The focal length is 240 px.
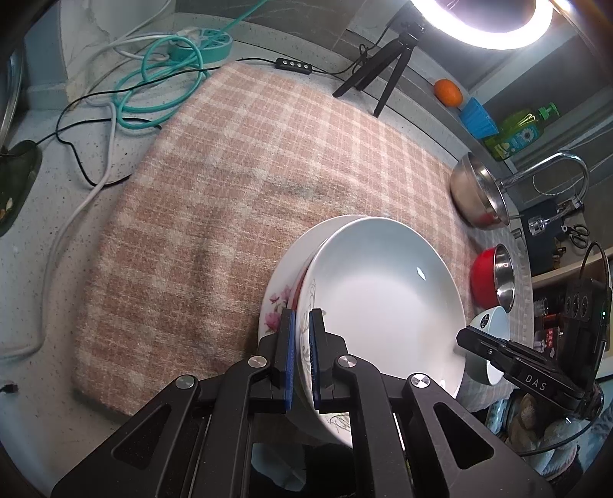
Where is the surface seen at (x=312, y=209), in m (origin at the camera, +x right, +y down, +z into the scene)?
(0.009, -0.043, 0.220)

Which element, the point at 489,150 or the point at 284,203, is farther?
the point at 489,150

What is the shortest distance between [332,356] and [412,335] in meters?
0.127

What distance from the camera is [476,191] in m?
0.277

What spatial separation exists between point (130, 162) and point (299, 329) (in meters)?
0.237

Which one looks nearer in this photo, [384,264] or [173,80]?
[384,264]

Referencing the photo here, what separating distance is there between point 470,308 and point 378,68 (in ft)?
1.465

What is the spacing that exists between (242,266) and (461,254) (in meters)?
0.323

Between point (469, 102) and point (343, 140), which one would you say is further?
point (469, 102)

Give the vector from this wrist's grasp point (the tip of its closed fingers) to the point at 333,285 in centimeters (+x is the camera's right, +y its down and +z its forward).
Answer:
(2.1, -1.4, 2.6)

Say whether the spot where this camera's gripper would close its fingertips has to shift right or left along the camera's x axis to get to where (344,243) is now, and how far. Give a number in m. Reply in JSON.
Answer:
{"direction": "right", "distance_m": 0.029}

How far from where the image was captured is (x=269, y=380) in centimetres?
7.3

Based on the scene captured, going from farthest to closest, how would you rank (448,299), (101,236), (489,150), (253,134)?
(489,150) > (253,134) > (448,299) > (101,236)

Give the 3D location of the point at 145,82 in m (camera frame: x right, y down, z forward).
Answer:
(-0.205, -0.224, 0.193)

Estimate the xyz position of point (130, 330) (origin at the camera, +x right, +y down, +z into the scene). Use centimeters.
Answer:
(-12.7, 5.6, 13.2)

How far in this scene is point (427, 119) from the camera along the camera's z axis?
1.386 feet

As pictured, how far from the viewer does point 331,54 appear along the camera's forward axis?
33.6 cm

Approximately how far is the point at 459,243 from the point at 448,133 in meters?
0.321

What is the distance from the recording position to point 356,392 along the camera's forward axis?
0.062 meters

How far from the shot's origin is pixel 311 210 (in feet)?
0.721

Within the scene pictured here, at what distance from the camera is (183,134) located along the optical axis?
185 millimetres

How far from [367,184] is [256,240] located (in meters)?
0.149

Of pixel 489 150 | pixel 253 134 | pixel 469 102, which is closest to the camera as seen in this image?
pixel 253 134

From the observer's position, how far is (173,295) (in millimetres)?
154

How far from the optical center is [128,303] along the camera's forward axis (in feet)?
0.448

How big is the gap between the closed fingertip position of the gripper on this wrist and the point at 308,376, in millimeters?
35

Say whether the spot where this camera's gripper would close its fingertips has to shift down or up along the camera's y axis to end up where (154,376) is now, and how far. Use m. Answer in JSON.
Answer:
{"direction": "down", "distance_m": 0.055}
